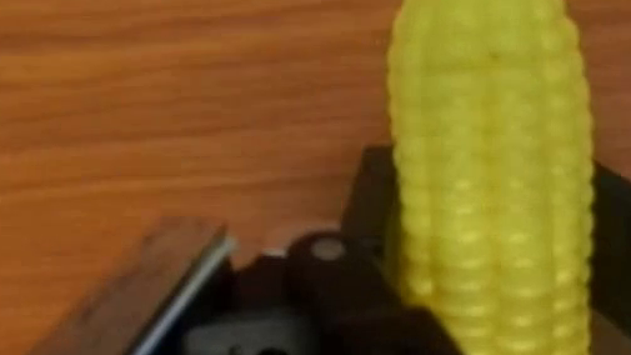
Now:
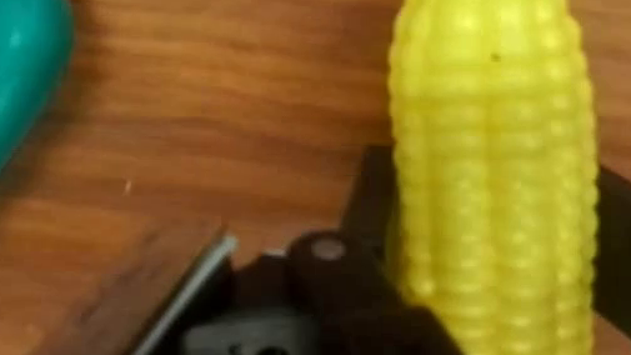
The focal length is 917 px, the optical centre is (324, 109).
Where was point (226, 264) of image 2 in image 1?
on the gripper
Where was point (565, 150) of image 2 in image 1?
moved
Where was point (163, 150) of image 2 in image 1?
out of view
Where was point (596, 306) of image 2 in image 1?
on the gripper
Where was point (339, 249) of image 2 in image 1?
on the gripper
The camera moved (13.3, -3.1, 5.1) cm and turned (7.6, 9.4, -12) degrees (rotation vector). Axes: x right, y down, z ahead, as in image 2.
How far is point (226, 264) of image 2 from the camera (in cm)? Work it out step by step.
In image 1: it moves with the camera, so can't triangulate
Depth ≈ 12.4 cm
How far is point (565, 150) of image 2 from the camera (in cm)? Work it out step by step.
In image 1: it moved, so can't triangulate
Depth ≈ 14.6 cm
